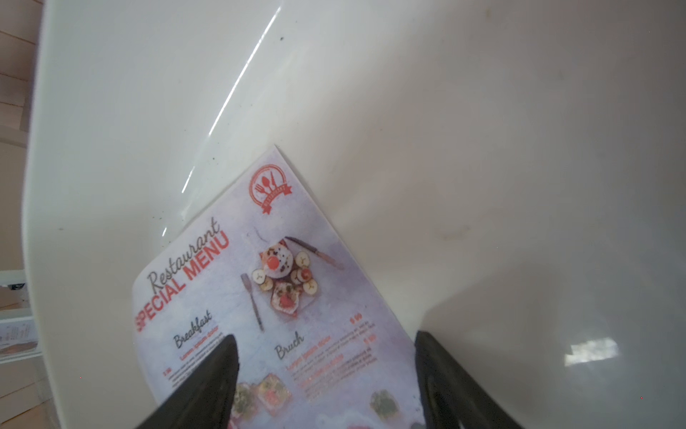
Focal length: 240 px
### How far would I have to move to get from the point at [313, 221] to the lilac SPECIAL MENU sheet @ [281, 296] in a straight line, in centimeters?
3.6 cm.

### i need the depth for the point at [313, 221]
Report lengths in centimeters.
11.1 cm.

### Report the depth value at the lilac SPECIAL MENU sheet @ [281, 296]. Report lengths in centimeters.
11.3 cm.

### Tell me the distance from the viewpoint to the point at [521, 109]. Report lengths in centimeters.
7.1 cm.

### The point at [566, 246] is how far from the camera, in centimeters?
6.9 cm.

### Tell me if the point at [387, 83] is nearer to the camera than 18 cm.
Yes.

